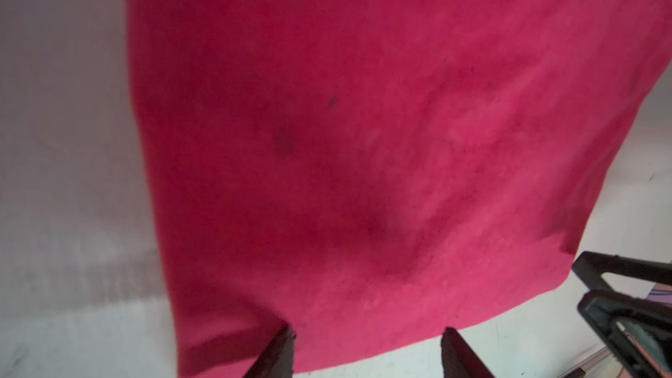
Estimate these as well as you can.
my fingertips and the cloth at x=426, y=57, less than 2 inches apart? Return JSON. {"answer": false}
